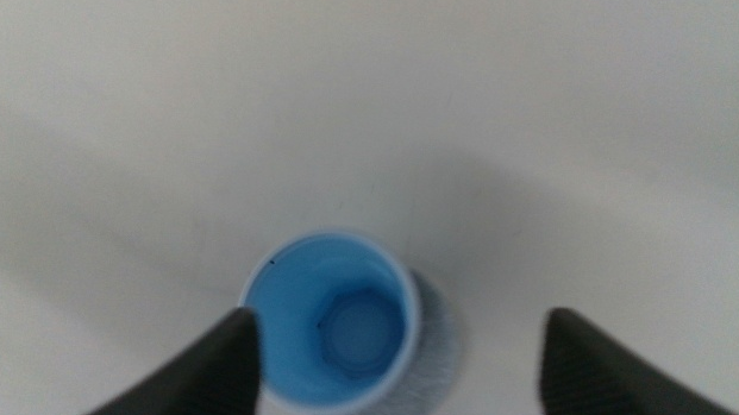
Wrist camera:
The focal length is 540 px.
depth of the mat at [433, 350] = 26.0 cm
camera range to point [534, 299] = 26.2 cm
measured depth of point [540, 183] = 27.9 cm
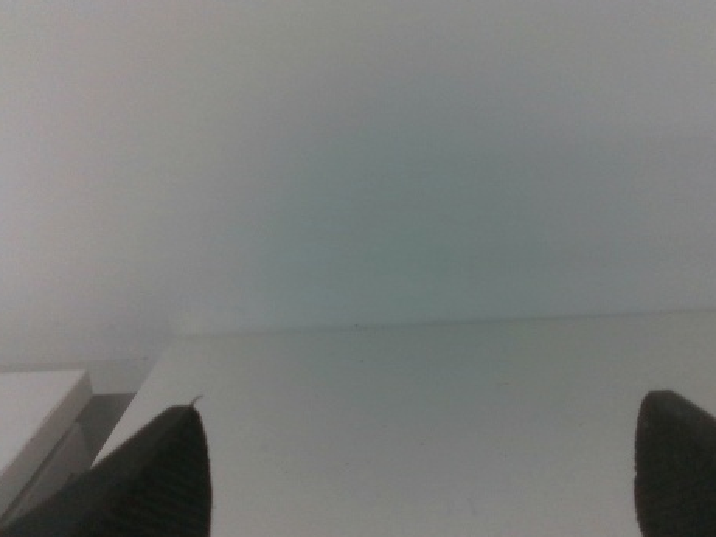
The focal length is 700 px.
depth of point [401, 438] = 49.3 cm
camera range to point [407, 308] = 66.4 cm
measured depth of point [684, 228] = 62.0 cm
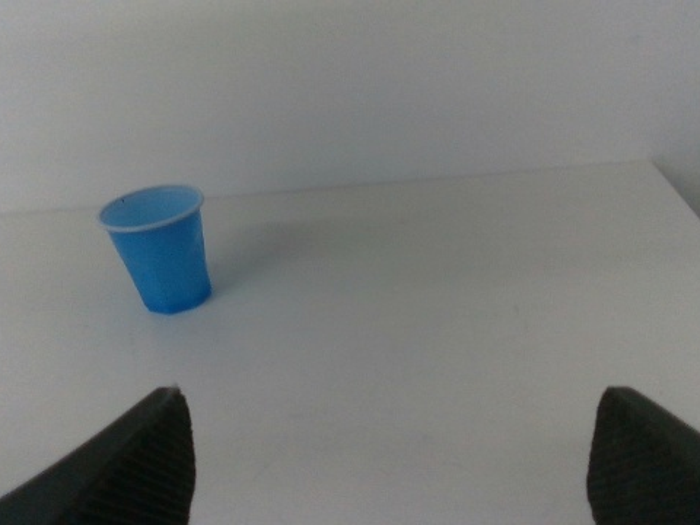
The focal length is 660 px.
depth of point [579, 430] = 33.1 cm
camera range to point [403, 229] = 55.5 cm
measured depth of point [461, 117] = 61.0 cm
